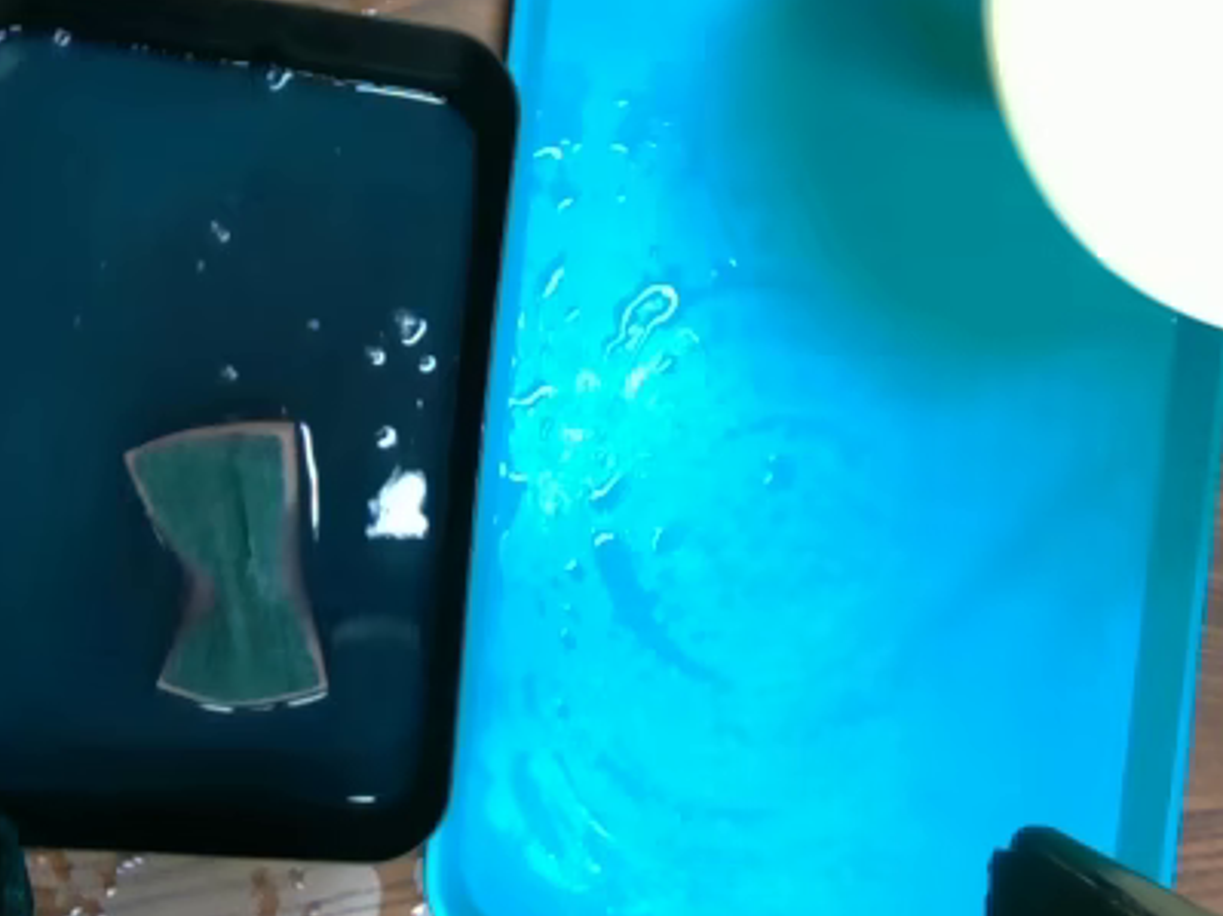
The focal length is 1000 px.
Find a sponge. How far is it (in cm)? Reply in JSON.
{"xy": [213, 473], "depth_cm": 31.7}
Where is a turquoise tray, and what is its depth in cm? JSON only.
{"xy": [853, 442], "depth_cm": 38.6}
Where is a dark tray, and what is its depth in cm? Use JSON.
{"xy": [163, 234], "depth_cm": 33.6}
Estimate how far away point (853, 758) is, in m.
0.390
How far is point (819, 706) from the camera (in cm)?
38.7
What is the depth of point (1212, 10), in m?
0.253
